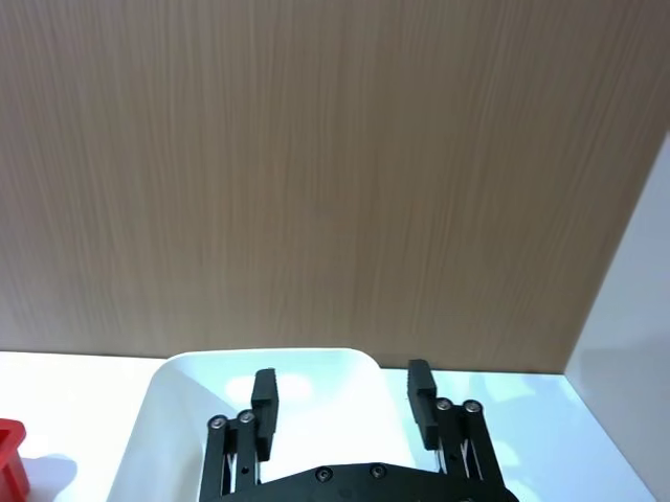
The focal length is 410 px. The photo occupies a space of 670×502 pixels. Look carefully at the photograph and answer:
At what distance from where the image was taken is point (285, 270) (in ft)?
1.539

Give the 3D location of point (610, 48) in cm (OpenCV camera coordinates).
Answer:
(24.9, -18.3, 36.7)

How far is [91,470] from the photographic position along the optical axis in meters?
0.383

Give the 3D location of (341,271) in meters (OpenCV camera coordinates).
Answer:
(0.010, 0.023, 0.471)

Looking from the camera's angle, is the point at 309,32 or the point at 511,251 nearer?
the point at 309,32

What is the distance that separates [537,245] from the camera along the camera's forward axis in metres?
0.457

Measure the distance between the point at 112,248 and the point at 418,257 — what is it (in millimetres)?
340

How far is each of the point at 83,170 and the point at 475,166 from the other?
0.397 metres

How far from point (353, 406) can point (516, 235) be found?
25.3 cm

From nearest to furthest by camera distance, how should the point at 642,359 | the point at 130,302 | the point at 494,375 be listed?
the point at 642,359 < the point at 130,302 < the point at 494,375

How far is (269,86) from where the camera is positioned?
380mm

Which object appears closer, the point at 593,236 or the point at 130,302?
the point at 593,236

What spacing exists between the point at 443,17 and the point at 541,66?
0.337ft

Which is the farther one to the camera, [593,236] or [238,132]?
[593,236]

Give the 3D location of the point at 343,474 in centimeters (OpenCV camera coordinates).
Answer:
(0.3, 6.2, 11.3)

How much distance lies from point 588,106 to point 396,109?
0.605ft

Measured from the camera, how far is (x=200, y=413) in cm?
39.0

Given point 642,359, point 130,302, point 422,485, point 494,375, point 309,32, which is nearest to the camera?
point 422,485

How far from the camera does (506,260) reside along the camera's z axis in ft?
1.530

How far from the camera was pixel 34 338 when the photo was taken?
0.507 m

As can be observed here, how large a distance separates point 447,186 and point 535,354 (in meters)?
0.267

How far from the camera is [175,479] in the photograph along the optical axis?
36.4 centimetres

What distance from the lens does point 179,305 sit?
1.602ft
